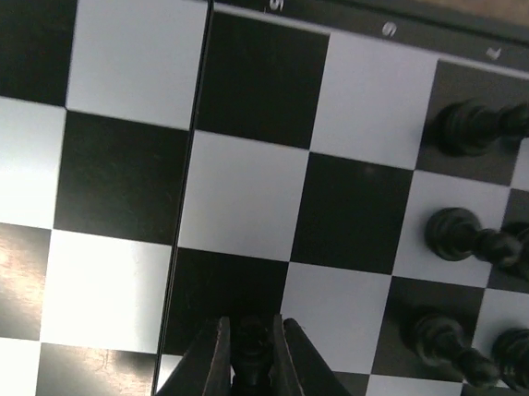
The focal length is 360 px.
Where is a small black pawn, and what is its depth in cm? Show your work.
Location: (456, 236)
Edge pixels: (426, 230), (520, 242)
Span in pixels = sqrt((520 - 426)^2 + (242 - 230)^2) = 95 px
Physical span: about 2.4 cm
Depth = focal length * physical span / span in pixels = 360 * 2.4 / 95 = 9.1 cm
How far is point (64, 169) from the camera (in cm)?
9.3
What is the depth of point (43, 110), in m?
0.091
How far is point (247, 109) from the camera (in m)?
0.096
